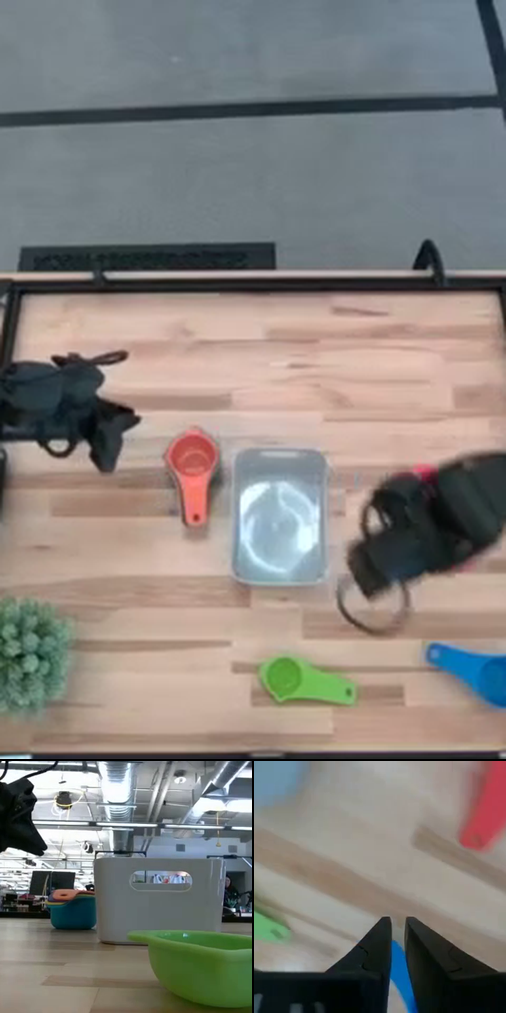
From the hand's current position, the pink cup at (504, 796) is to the right.
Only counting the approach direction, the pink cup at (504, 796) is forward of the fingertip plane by 116 millimeters.
